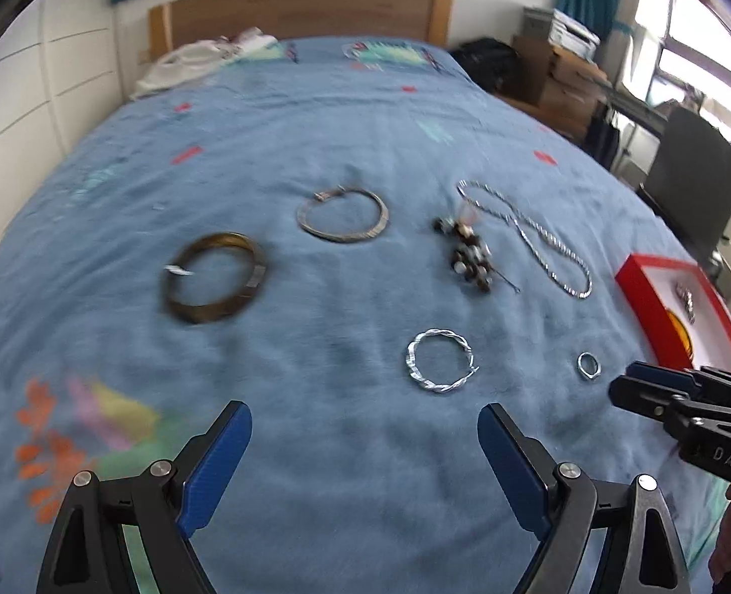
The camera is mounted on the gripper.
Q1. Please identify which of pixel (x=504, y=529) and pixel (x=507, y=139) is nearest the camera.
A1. pixel (x=504, y=529)

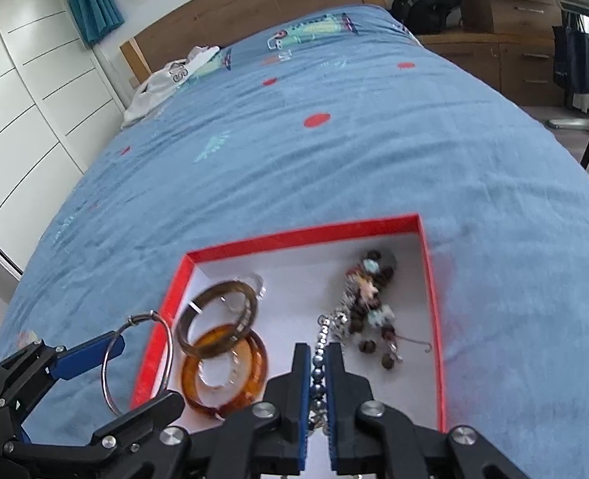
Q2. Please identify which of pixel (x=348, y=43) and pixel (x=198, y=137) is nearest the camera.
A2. pixel (x=198, y=137)

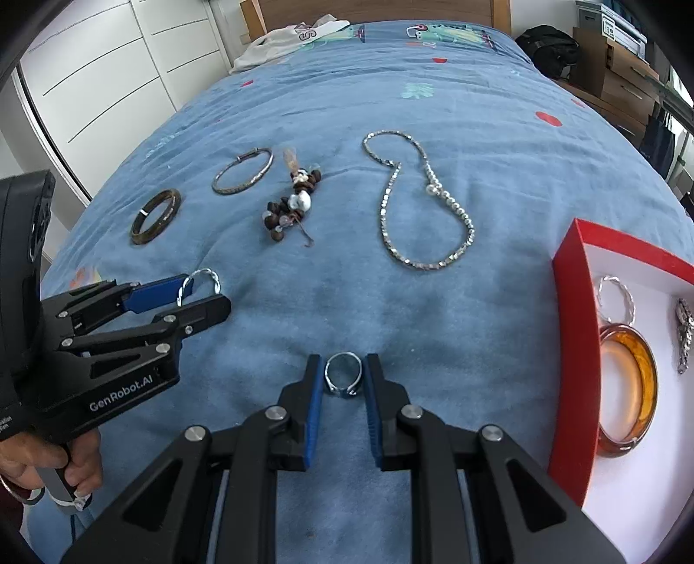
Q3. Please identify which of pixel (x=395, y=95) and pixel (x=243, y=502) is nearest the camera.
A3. pixel (x=243, y=502)

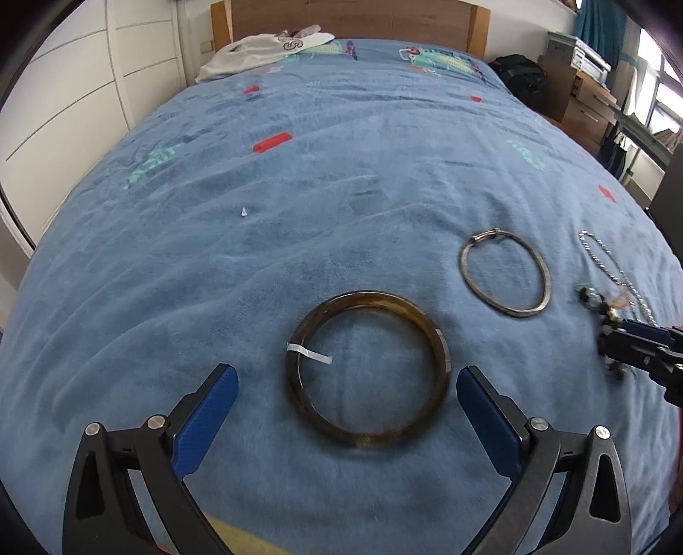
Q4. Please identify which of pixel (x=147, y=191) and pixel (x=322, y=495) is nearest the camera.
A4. pixel (x=322, y=495)

